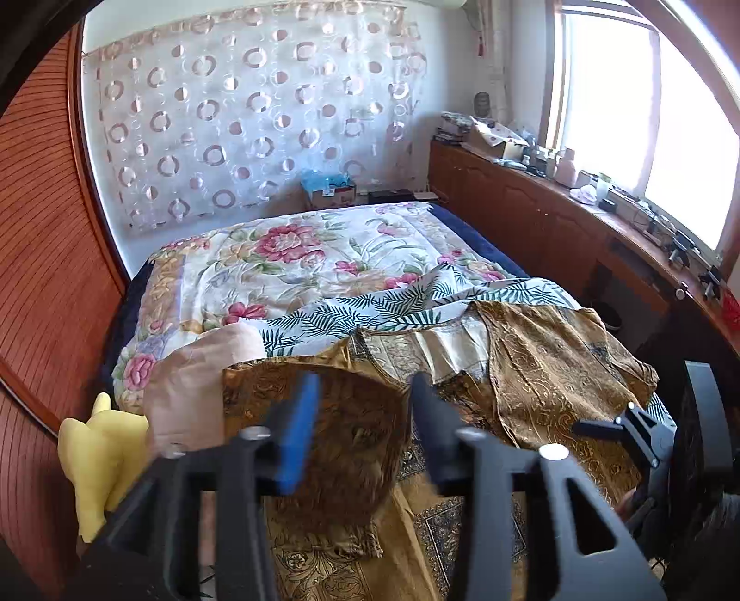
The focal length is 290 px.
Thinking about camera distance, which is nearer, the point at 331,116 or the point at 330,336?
the point at 330,336

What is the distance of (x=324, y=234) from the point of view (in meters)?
1.09

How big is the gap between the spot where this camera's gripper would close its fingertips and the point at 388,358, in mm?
206

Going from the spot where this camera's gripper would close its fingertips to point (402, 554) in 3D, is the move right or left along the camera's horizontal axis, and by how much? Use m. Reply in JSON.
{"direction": "right", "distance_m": 0.034}

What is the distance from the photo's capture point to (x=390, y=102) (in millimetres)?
1517

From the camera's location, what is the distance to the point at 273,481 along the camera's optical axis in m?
0.06

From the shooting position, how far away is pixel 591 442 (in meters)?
0.22

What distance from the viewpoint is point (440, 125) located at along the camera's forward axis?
1.70m

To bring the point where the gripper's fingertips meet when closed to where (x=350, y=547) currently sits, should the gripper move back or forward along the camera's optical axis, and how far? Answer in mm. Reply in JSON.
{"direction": "forward", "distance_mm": 46}

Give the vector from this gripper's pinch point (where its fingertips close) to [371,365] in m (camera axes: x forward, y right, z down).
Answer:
(0.193, 0.010, 0.028)

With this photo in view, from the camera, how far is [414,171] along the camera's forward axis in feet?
6.29

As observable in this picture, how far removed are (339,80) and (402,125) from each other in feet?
1.76

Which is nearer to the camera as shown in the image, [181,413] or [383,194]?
[181,413]

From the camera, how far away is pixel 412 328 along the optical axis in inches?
14.33

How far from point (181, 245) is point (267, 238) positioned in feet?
1.24

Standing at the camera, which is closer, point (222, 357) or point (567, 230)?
point (222, 357)

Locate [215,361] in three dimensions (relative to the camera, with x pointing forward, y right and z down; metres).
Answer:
(0.270, -0.155, 0.053)

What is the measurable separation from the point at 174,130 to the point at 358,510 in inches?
75.78

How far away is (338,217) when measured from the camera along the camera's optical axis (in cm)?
121.0

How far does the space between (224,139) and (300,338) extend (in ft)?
5.35

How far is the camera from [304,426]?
8.6 cm

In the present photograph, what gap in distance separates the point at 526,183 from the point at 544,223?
24.2 centimetres

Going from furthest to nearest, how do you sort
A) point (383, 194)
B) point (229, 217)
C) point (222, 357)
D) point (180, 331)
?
1. point (383, 194)
2. point (229, 217)
3. point (180, 331)
4. point (222, 357)

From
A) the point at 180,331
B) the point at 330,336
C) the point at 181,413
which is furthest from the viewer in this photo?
the point at 180,331

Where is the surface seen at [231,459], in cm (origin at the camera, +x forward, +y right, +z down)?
(6.4, -3.5, 4.0)

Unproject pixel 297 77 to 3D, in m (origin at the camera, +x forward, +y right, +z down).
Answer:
(1.249, -0.389, -1.391)

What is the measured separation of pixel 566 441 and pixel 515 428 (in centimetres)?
7.4
